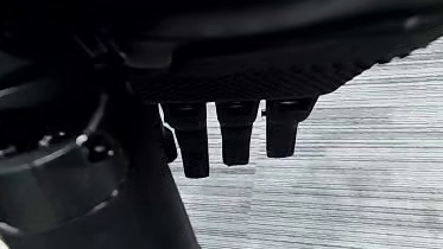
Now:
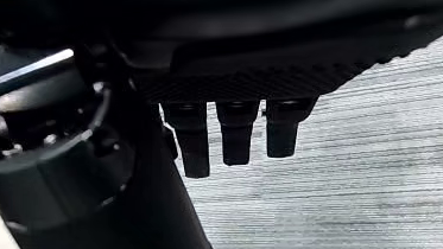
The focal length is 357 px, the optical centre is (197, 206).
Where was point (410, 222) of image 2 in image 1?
out of view
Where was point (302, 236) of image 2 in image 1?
out of view
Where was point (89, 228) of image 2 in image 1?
on the gripper
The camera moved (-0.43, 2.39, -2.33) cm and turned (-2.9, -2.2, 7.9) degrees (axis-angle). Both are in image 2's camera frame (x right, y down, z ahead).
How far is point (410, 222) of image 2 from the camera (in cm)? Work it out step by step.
Same point in image 1: out of view, so can't triangulate
Depth ≈ 57.0 cm
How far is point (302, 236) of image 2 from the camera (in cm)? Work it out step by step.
Same point in image 1: out of view, so can't triangulate
Depth ≈ 61.6 cm
